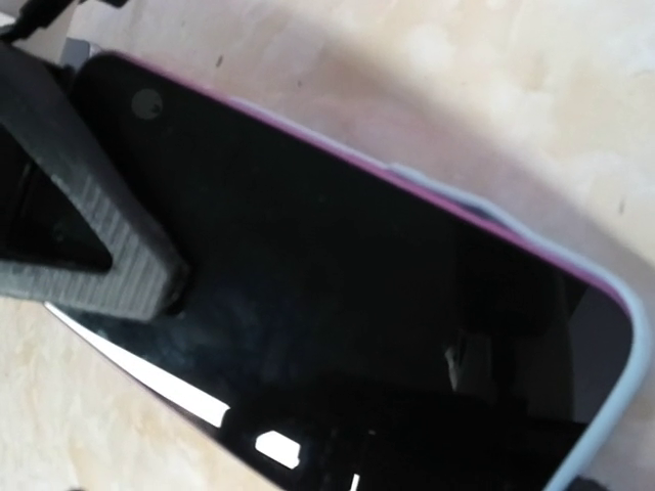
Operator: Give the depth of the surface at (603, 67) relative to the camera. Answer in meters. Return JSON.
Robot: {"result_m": 0.107}
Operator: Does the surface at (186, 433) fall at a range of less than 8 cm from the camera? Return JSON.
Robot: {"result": false}
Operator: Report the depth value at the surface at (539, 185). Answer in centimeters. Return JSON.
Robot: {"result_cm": 11.2}
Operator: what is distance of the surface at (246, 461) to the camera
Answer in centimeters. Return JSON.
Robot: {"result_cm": 11.1}
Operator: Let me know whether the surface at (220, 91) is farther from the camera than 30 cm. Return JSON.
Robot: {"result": false}
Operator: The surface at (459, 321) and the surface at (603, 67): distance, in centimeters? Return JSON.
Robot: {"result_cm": 6.8}
